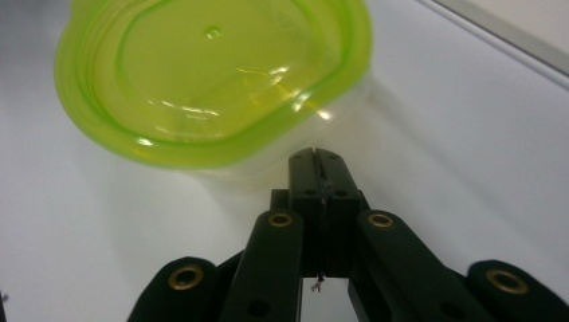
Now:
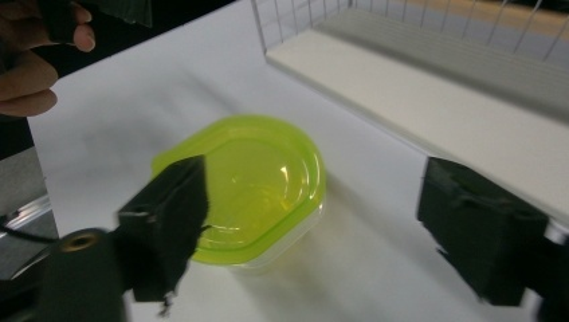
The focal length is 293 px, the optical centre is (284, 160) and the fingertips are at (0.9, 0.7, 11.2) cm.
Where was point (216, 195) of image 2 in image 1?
[180, 57]
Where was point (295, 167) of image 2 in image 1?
[318, 21]
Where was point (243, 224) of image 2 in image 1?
[223, 108]
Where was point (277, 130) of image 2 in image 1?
out of view
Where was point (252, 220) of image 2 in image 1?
[237, 104]
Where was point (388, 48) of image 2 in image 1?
out of view
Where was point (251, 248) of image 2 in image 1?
[237, 143]
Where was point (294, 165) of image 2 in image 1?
[316, 20]
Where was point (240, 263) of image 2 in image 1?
[219, 168]
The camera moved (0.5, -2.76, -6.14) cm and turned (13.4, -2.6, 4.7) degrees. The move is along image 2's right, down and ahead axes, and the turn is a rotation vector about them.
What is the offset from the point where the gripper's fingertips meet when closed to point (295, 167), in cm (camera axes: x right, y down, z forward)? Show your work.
In image 1: (318, 21)
Lens distortion: small
With the camera's turn undone = (318, 21) rotated by (-13.4, 2.6, -4.7) degrees = (320, 95)
Parallax in y = 95 - 167 = -72 px
Pixels from centre = 95 - 160 = -65 px
Depth = (focal length × move down - pixels from centre × move ahead) / parallax = (293 × (-2.76) - (-65) × (-6.14)) / (-72) = (-808.68 - 399.1) / (-72) = -1207.78 / (-72) = 16.8 cm
Right of the camera = (x - centre x) × depth / focal length = (295 - 284) × 16.8 / 293 = 0.6 cm
Down from the camera = (y - centre y) × depth / focal length = (167 - 160) × 16.8 / 293 = 0.4 cm
From the fingertips = (right, down, depth) - fingertips = (0.6, 0.4, 16.8) - (0.9, 0.7, 11.2) = (-0.3, -0.3, 5.6) cm
Would closing now pinch that exact spot? no
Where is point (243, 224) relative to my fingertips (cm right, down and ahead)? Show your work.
In image 1: (223, 108)
Lens distortion: small
With the camera's turn undone = (223, 108) rotated by (-13.4, 2.6, -4.7) degrees = (236, 182)
Parallax in y = 182 - 224 = -42 px
Pixels from centre = 182 - 160 = 22 px
Depth = (focal length × move down - pixels from centre × move ahead) / parallax = (293 × (-2.76) - 22 × (-6.14)) / (-42) = (-808.68 - (-135.08)) / (-42) = -673.6 / (-42) = 16.0 cm
Right of the camera = (x - centre x) × depth / focal length = (243 - 284) × 16.0 / 293 = -2.2 cm
Down from the camera = (y - centre y) × depth / focal length = (224 - 160) × 16.0 / 293 = 3.5 cm
From the fingertips = (right, down, depth) - fingertips = (-2.2, 3.5, 16.0) - (0.9, 0.7, 11.2) = (-3.1, 2.8, 4.8) cm
Would closing now pinch that exact spot? no
